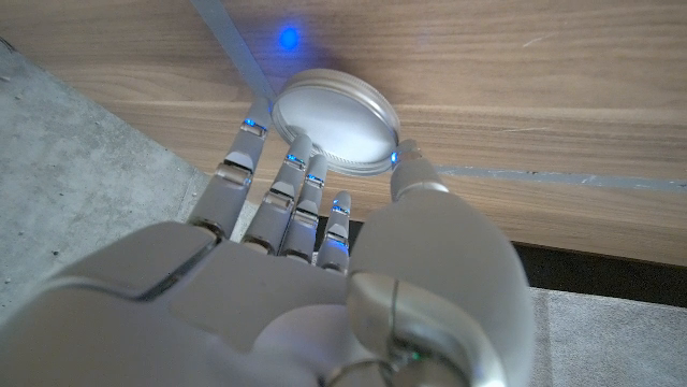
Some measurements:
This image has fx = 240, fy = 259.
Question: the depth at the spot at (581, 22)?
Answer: 106 mm

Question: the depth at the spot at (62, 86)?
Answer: 245 mm

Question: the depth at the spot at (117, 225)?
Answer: 309 mm

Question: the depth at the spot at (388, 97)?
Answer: 170 mm

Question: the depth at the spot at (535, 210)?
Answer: 289 mm

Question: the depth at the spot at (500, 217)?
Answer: 329 mm

